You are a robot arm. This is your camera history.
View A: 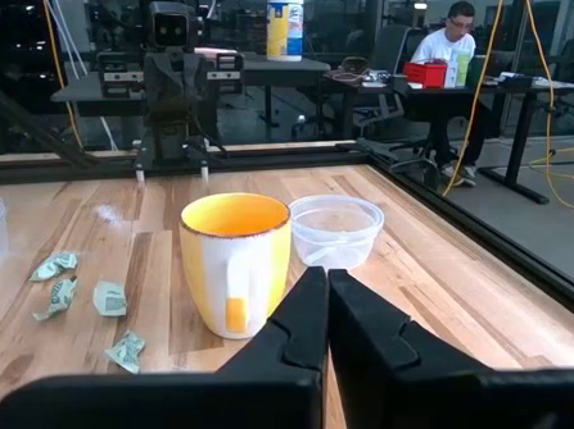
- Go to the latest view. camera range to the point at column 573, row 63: 4.1 m.
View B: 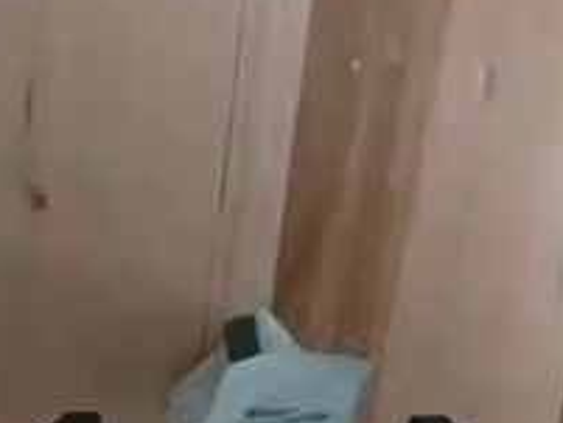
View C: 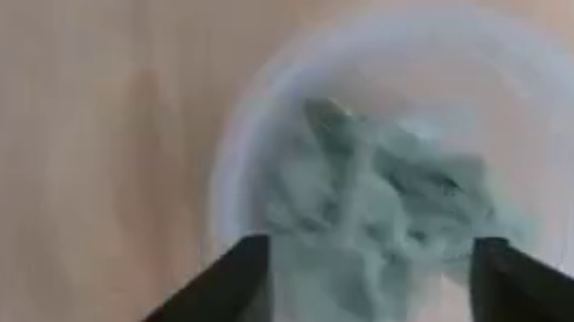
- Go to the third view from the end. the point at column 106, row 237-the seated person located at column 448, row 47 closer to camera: The point at column 106, row 237.
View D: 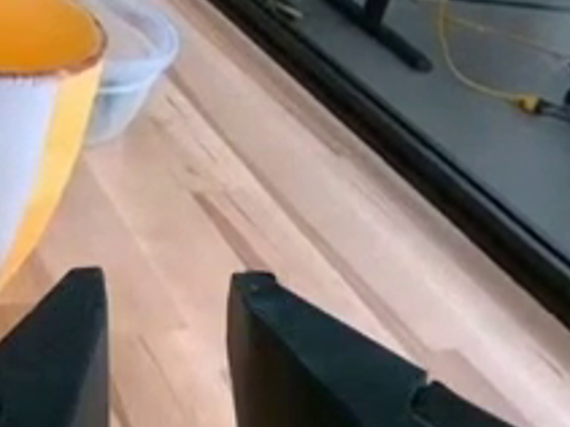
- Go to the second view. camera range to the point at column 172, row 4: 0.1 m.
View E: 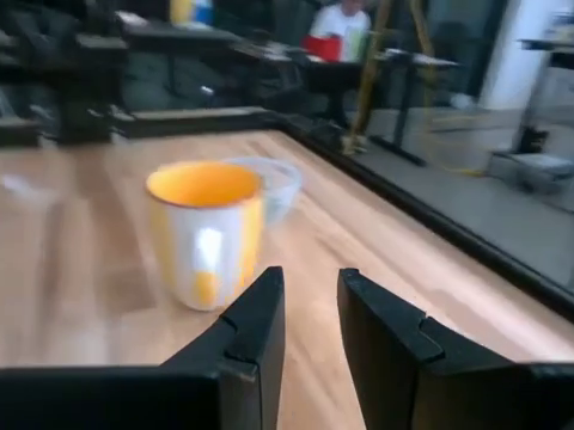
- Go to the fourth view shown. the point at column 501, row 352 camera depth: 0.4 m.
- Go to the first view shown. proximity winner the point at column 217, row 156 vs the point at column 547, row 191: The point at column 217, row 156.
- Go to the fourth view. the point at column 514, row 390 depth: 0.4 m.
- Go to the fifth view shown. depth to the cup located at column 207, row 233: 0.3 m.
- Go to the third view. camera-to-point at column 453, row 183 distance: 0.2 m.
